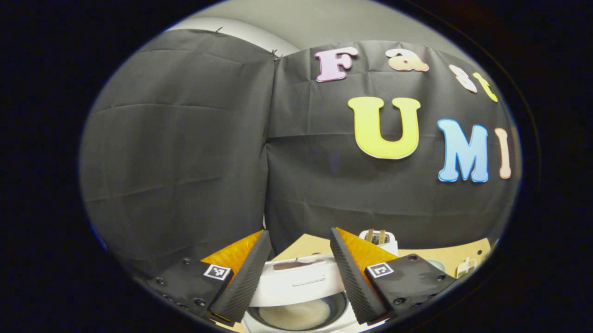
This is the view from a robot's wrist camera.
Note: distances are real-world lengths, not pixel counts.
Straight-line distance, point (374, 175) to point (411, 177): 17.5 cm.
In the depth comparison of point (384, 188) and point (342, 209), the closer one is point (384, 188).
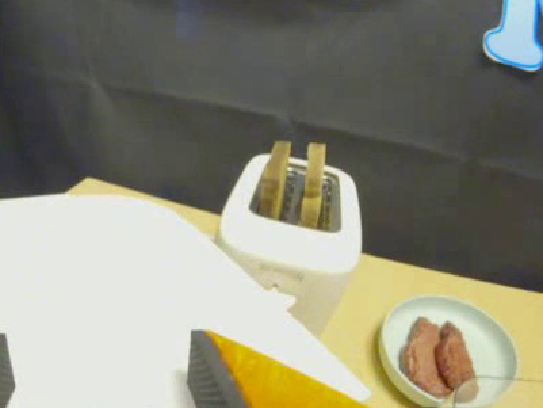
Straight-line distance, point (451, 133) to point (67, 75): 69.1 cm.
In the depth comparison of the toaster @ (293, 228) and point (451, 133), the closer one is the toaster @ (293, 228).
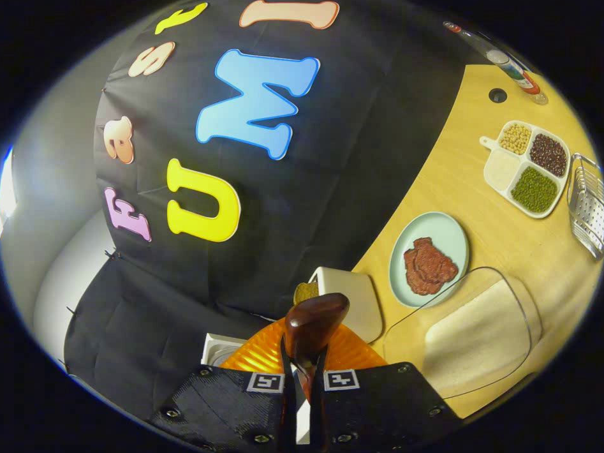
Straight-line distance, the wooden table @ (465, 161) to the dark wooden spoon @ (313, 321): 43.9 cm.
In the depth comparison of the wooden table @ (465, 161) and the dark wooden spoon @ (313, 321), the closer one is the dark wooden spoon.
